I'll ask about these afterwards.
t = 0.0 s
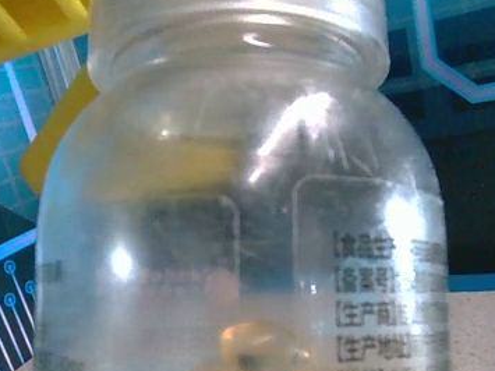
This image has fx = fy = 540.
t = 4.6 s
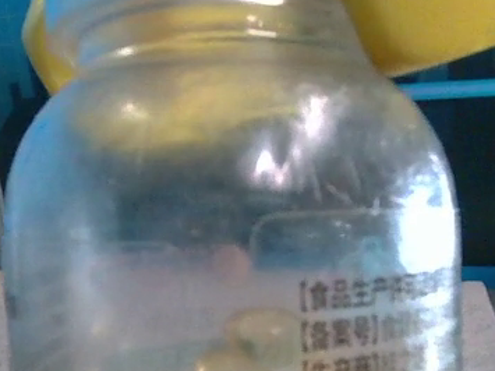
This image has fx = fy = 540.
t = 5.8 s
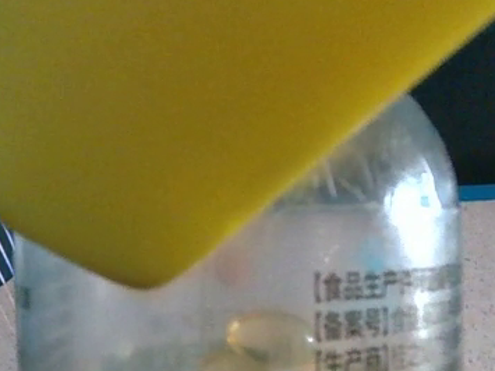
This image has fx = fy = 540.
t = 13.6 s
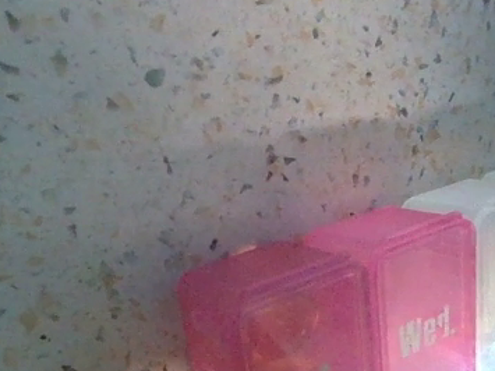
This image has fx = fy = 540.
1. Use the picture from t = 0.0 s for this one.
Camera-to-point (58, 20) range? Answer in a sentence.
The depth is 84 millimeters.
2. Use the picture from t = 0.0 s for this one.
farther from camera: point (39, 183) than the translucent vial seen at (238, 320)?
yes
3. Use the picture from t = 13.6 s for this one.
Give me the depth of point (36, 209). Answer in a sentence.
It's roughly 84 millimeters from the lens.
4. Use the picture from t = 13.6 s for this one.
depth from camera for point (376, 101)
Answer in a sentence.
The depth is 119 millimeters.
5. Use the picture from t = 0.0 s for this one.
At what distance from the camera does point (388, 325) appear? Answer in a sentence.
I'd say 49 millimeters.
